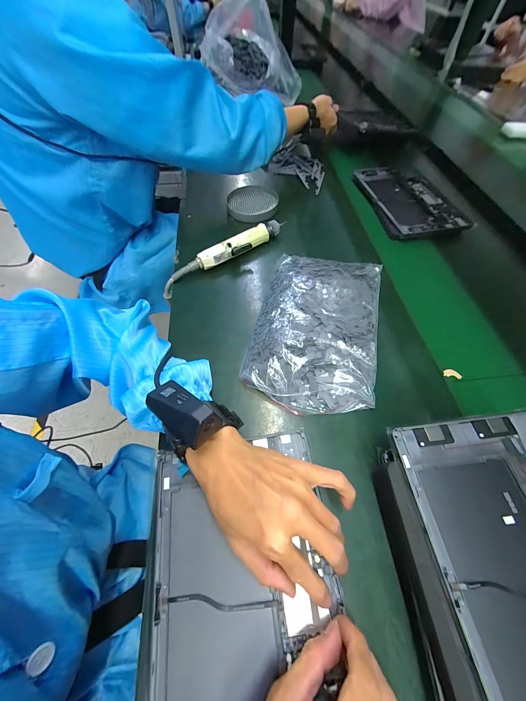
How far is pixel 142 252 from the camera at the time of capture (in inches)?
25.21

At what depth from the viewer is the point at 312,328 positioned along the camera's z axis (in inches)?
14.67

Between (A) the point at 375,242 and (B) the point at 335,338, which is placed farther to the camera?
(A) the point at 375,242

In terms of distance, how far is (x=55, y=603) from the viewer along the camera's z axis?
8.22 inches

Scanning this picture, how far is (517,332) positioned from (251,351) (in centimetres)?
58.8

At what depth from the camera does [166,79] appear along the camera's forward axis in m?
0.390

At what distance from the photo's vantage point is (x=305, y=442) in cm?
29.1

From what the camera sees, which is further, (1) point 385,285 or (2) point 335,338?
(1) point 385,285

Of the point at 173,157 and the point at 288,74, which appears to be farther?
the point at 288,74

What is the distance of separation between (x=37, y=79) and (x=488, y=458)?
2.437 feet

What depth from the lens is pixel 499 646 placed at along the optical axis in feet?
0.623

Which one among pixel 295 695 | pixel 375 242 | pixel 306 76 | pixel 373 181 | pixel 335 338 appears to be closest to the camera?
pixel 295 695

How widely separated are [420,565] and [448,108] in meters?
1.782

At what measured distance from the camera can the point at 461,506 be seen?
23.6cm

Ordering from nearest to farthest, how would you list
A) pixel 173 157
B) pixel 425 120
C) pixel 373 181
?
pixel 173 157 < pixel 373 181 < pixel 425 120

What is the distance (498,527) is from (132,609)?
1.435 ft

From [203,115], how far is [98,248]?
36.7 cm

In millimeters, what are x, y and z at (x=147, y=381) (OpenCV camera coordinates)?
(-118, 32, 257)

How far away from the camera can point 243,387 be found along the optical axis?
0.359m

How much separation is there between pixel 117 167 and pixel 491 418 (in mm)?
703

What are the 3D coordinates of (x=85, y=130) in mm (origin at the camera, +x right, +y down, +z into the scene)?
(-293, -364, 417)

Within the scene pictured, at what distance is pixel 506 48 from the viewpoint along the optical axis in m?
1.508

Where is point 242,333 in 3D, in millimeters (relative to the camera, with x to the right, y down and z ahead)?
(-33, -27, 395)
